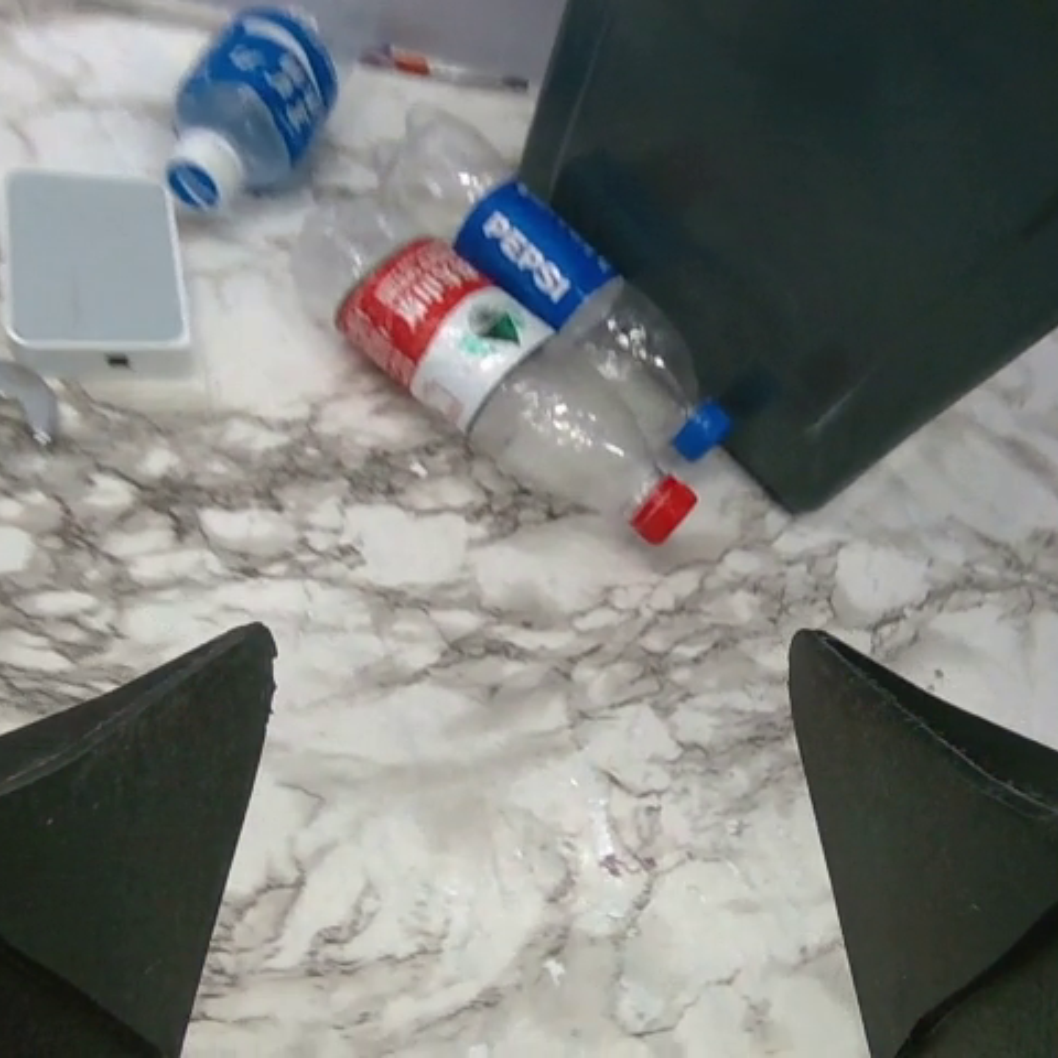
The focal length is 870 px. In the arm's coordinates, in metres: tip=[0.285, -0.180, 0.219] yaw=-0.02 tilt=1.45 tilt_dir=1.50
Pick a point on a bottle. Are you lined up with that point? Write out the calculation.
Bottle: pixel (446, 175)
Going straight down, the gripper lands at: (337, 878)
Error right in the picture: about -0.001 m
Error up in the picture: about 0.338 m
Picture right, in the arm's axes = (cos(yaw), sin(yaw)) = (cos(-0.02), sin(-0.02)) = (1.000, -0.020)
Picture up, in the arm's axes = (-sin(yaw), cos(yaw)) = (0.020, 1.000)
Move = error right * picture right + error up * picture up = -0.001 * (1.000, -0.020) + 0.338 * (0.020, 1.000) = (0.006, 0.338) m
Goal = tip + move = (0.285, -0.180) + (0.006, 0.338) = (0.291, 0.158) m
Distance to move = sqrt(0.006^2 + 0.338^2) = 0.338 m
Lined up (within 0.02 m)? 0.338 >= 0.02, so no
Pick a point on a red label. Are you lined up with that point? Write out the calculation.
Red label: pixel (397, 307)
Going straight down, the gripper lands at: (337, 878)
Error right in the picture: about -0.015 m, after correcting for the viewing angle (in raw pixels, the point is right of the landing spot)
Error up in the picture: about 0.236 m
Picture right, in the arm's axes = (cos(yaw), sin(yaw)) = (cos(-0.02), sin(-0.02)) = (1.000, -0.020)
Picture up, in the arm's axes = (-sin(yaw), cos(yaw)) = (0.020, 1.000)
Move = error right * picture right + error up * picture up = -0.015 * (1.000, -0.020) + 0.236 * (0.020, 1.000) = (-0.010, 0.236) m
Goal = tip + move = (0.285, -0.180) + (-0.010, 0.236) = (0.275, 0.056) m
Distance to move = sqrt((-0.010)^2 + 0.236^2) = 0.236 m
Lined up (within 0.02 m)? 0.236 >= 0.02, so no
